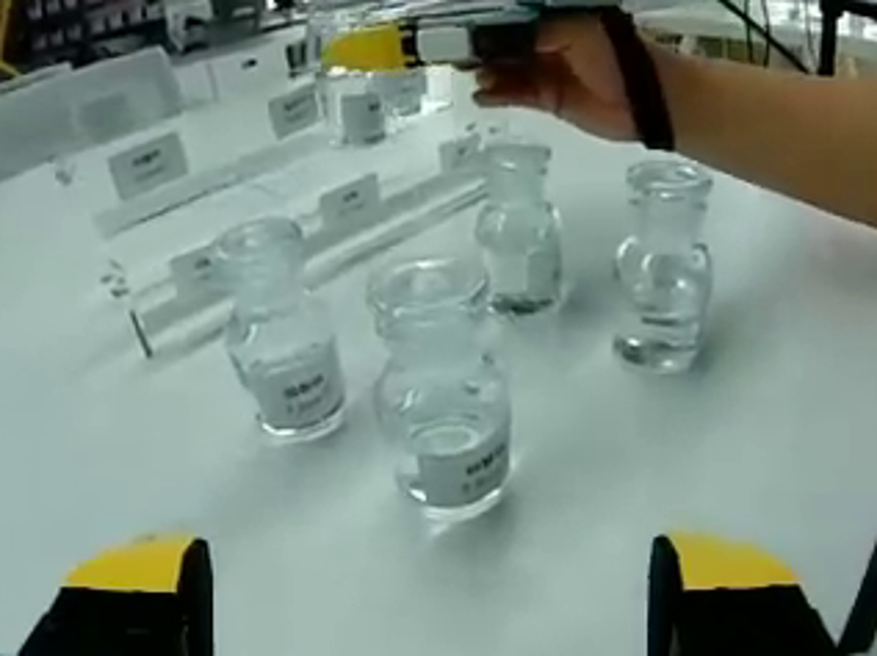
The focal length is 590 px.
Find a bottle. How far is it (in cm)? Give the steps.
Location: (278, 333)
Endpoints: (228, 343), (328, 318)
Size in pixels = sqrt((328 - 228)^2 + (343 - 318)^2) = 103 px
True size ≈ 4.3 cm
Distance = focal length * true size / size in pixels = 590 * 4.3 / 103 = 24.6 cm
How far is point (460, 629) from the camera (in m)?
0.160
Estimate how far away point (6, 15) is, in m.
1.832
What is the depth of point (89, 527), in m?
0.203
